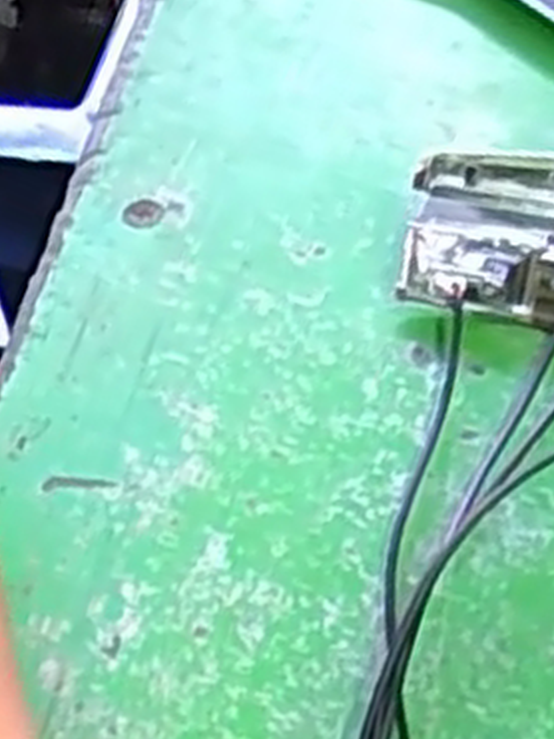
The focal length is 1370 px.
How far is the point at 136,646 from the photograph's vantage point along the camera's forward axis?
0.253 meters

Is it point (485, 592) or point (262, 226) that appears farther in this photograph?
point (262, 226)

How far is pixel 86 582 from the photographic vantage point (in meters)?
0.263

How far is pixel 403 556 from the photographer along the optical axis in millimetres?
263

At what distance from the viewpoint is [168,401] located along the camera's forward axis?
293 mm

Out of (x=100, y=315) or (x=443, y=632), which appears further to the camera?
(x=100, y=315)

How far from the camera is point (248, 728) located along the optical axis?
24.2 centimetres

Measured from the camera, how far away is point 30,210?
388mm

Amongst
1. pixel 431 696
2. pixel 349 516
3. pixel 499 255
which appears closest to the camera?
pixel 431 696

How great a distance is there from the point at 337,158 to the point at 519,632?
0.447ft

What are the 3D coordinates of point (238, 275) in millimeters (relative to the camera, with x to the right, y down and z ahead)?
(-9, -21, 318)

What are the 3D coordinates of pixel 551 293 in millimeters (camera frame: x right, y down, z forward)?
(59, -16, 296)

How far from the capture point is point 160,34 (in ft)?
1.244

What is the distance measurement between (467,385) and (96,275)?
8.9 cm

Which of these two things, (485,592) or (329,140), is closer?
(485,592)

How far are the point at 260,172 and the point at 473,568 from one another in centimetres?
12.4

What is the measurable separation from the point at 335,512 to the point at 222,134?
0.119m

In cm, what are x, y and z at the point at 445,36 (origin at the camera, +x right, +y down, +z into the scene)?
(4.4, -8.7, 36.9)

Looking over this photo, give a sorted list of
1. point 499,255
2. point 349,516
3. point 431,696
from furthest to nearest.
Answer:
1. point 499,255
2. point 349,516
3. point 431,696

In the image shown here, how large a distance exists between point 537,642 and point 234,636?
0.186ft

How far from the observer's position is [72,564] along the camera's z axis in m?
0.266

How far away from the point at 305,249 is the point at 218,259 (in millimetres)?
20

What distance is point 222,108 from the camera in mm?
357
